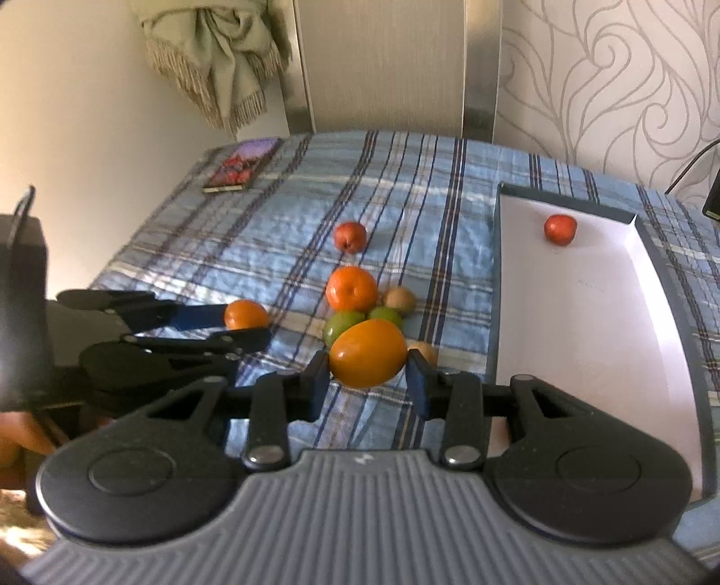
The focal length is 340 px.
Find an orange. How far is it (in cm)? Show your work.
Location: (368, 354)
Endpoints: (355, 325), (379, 384)
Size in pixels = √((379 - 355)² + (384 - 325)²) = 64 px
Physical size ≈ 2.6 cm
Depth = focal length × physical size / size in pixels = 340 × 2.6 / 64 = 13.8 cm
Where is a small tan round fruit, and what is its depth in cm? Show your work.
Location: (401, 299)
Endpoints: (387, 292), (414, 307)
Size in pixels = √((414 - 387)² + (307 - 292)²) = 31 px
Physical size ≈ 2.4 cm
Depth = focal length × physical size / size in pixels = 340 × 2.4 / 31 = 26.3 cm
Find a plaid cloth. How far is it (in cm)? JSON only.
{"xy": [421, 194], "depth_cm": 38.3}
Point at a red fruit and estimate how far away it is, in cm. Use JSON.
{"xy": [561, 228], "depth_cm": 28.5}
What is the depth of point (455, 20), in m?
0.383
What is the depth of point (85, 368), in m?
0.107
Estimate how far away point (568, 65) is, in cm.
39.6
